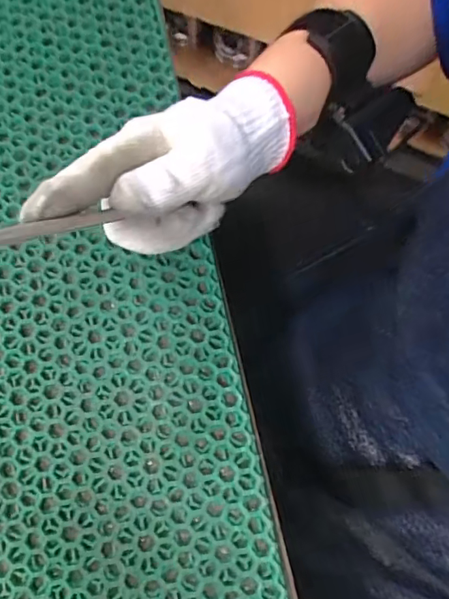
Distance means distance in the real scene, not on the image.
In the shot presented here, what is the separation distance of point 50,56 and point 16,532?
1.068 ft

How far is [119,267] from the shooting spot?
12.39 inches

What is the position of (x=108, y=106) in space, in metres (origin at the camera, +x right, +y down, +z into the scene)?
(-0.085, -0.132, 0.350)

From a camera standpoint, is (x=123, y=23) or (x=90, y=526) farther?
(x=123, y=23)

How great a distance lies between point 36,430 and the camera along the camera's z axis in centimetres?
27.5

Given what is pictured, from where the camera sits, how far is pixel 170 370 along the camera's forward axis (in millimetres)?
297

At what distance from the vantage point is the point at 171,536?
266mm

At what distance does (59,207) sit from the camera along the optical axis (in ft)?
0.701

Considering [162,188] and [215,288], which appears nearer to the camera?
[162,188]

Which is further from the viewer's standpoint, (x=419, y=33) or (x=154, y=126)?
(x=419, y=33)

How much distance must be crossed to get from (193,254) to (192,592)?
200 millimetres

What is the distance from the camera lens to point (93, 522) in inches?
10.34

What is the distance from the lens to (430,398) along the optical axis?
11.92 inches

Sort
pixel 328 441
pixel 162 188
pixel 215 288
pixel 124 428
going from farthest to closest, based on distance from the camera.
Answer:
pixel 328 441 > pixel 215 288 > pixel 124 428 > pixel 162 188

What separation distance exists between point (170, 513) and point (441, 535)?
0.221 metres

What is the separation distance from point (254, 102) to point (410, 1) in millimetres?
134

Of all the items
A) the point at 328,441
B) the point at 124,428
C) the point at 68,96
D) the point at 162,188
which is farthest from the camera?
the point at 328,441

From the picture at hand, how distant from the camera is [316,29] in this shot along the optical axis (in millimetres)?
322

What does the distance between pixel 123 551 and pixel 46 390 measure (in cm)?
10.4

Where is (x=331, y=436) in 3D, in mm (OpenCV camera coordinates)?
(86, 122, 438)

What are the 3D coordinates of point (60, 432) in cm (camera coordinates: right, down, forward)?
(-10.0, 8.1, 27.6)

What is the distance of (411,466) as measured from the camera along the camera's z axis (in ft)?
1.199

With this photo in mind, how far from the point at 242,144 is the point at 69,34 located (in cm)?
19.1
